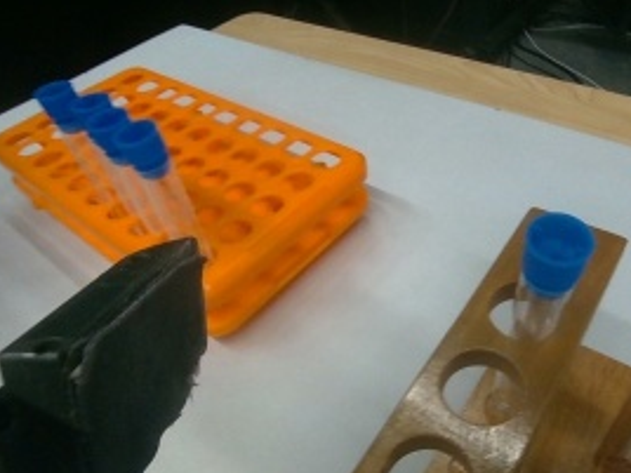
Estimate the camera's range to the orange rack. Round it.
11in
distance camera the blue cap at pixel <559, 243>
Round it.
5in
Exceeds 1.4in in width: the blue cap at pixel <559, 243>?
No
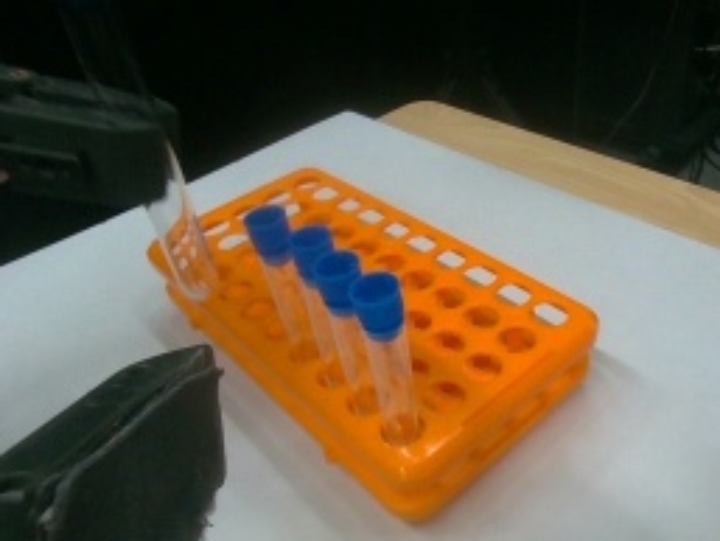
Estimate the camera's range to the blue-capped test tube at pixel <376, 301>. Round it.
8in
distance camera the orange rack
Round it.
11in
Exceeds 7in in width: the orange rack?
No
